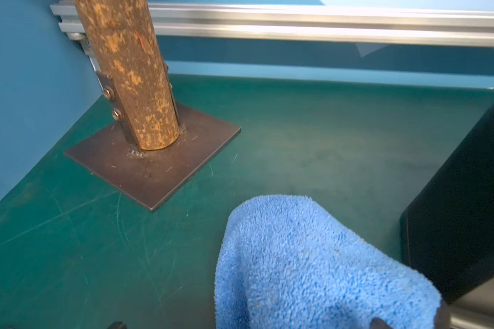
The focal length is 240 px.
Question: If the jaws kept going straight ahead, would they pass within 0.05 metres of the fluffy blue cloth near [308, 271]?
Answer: yes

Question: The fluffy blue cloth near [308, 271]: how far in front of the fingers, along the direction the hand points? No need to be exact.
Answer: Approx. 0.01 metres.

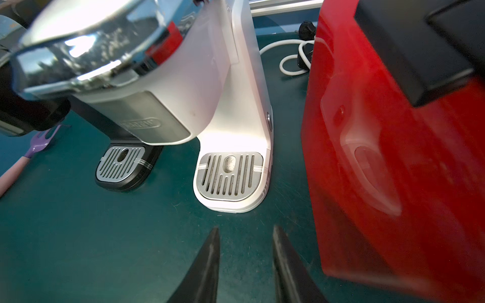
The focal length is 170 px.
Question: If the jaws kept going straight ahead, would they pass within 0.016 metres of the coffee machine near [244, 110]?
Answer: no

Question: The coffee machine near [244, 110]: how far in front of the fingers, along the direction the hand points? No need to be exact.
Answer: Approx. 0.15 metres.

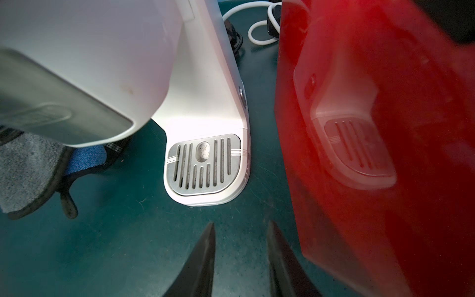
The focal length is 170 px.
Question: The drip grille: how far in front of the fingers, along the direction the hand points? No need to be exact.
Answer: Approx. 0.12 metres.

